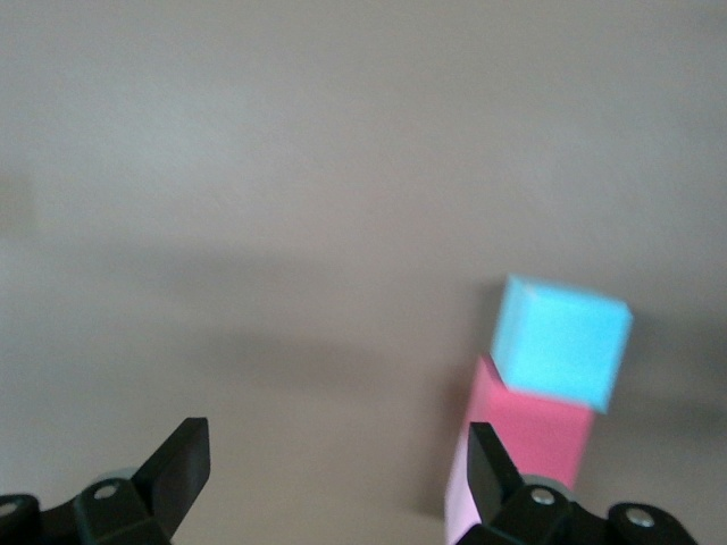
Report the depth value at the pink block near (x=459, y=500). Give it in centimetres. ~30.2 centimetres
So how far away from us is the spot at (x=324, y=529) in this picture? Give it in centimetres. ~35.7 centimetres
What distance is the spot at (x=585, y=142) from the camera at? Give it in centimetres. ~29.4 centimetres
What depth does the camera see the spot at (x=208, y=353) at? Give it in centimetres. ~35.4 centimetres
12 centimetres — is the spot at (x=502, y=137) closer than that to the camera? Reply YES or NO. NO
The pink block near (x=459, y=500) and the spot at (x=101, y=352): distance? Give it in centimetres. ~30.9 centimetres
